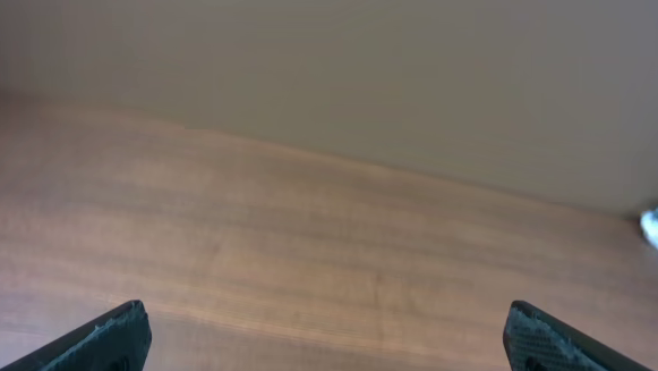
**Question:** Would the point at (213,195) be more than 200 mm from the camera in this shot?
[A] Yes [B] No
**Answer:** A

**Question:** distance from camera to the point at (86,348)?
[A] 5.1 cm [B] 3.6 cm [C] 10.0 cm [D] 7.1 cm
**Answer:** D

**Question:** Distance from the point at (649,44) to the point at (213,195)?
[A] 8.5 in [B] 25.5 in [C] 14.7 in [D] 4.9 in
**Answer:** B

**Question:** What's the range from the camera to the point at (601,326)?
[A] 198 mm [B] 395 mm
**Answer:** B

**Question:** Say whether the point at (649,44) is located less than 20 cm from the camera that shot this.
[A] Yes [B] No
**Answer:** B

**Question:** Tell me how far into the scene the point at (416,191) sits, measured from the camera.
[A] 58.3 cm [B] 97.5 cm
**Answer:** A

